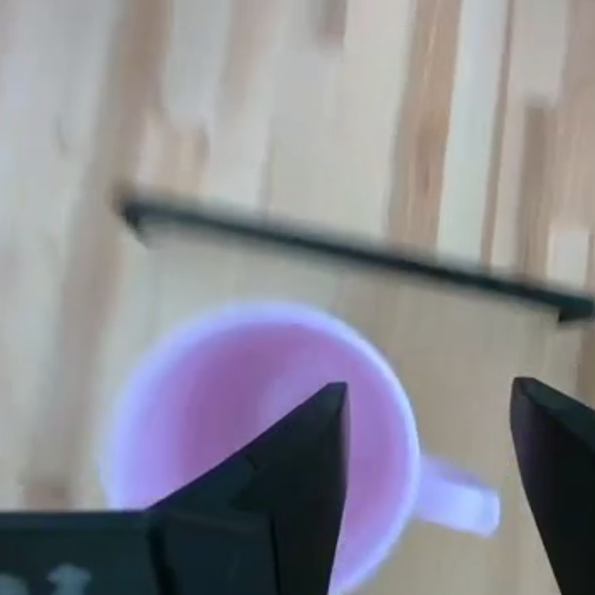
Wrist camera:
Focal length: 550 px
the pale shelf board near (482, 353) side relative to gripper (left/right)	right
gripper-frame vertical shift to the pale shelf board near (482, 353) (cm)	down by 11
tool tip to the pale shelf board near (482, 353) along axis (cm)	27
